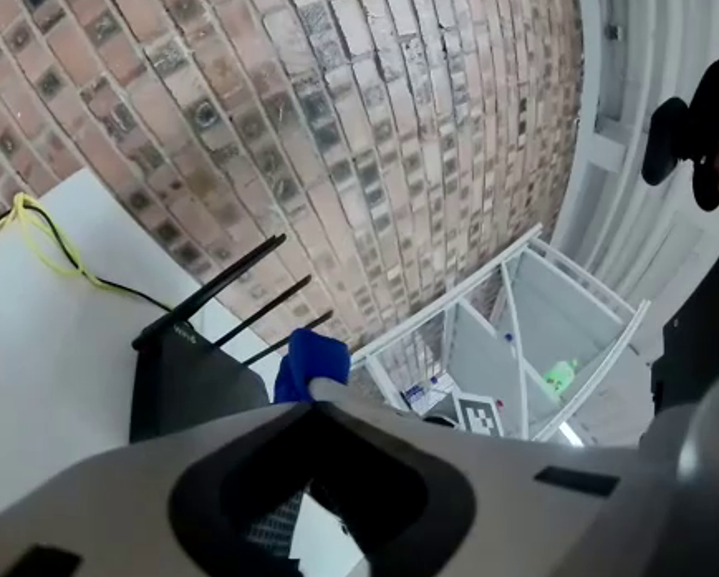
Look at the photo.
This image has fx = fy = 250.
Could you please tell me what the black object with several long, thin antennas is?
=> It looks like a wireless router.
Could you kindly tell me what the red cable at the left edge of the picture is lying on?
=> The cable at the left edge is actually yellow rather than red, and it is lying on a white surface.
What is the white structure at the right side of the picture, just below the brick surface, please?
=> A white shelving unit
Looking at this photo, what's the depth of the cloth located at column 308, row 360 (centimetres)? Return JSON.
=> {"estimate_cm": 20.8}
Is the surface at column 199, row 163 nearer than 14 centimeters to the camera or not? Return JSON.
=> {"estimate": false}
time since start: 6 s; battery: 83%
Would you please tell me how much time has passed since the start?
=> 6 seconds have passed since the start.
